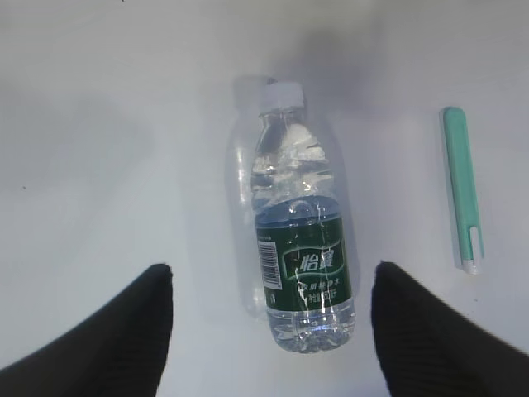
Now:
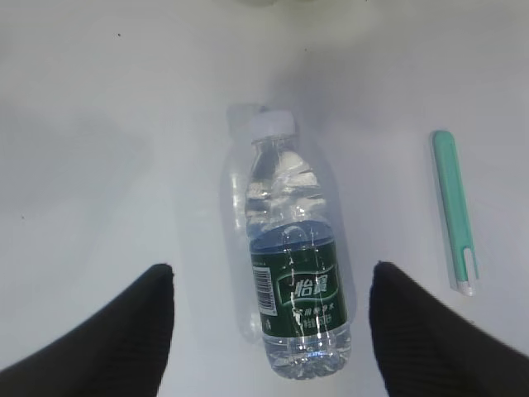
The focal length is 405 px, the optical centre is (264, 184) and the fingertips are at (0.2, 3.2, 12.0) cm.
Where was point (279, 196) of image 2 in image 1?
[285, 171]
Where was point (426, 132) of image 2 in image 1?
[436, 109]
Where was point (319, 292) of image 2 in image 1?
[324, 267]
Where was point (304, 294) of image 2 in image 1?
[310, 269]
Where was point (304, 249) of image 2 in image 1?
[310, 224]
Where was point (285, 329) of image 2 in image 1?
[290, 303]
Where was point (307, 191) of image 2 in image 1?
[315, 166]
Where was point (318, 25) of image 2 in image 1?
out of view
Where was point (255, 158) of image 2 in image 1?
[262, 131]
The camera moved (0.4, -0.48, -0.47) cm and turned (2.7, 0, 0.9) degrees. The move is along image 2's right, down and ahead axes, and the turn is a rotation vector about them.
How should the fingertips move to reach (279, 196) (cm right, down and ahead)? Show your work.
In image 1: (285, 171)
Lens distortion: small
Corrected for the turn = (285, 171) rotated by (-2.7, 0, -0.9) degrees = (285, 190)
Shift in x = 285 - 279 = 6 px, too small to triangulate
Depth by eye: about 28.1 cm
Right of the camera = (x - centre x) * depth / focal length = (279 - 264) * 28.1 / 405 = 1.0 cm
Down from the camera = (y - centre y) * depth / focal length = (196 - 184) * 28.1 / 405 = 0.8 cm
Offset = (right, down, depth) - fingertips = (1.0, 0.8, 28.1) - (0.2, 3.2, 12.0) = (0.8, -2.4, 16.1) cm
Between the fingers? no
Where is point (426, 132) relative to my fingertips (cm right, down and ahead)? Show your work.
In image 1: (436, 109)
Lens distortion: small
Corrected for the turn = (436, 109) rotated by (-2.7, 0, -0.9) degrees = (434, 126)
Shift in x = 434 - 426 = 8 px, too small to triangulate
Depth by eye: about 32.6 cm
Right of the camera = (x - centre x) * depth / focal length = (426 - 264) * 32.6 / 405 = 13.0 cm
Down from the camera = (y - centre y) * depth / focal length = (132 - 184) * 32.6 / 405 = -4.2 cm
Offset = (right, down, depth) - fingertips = (13.0, -4.2, 32.6) - (0.2, 3.2, 12.0) = (12.8, -7.4, 20.6) cm
Between the fingers? no
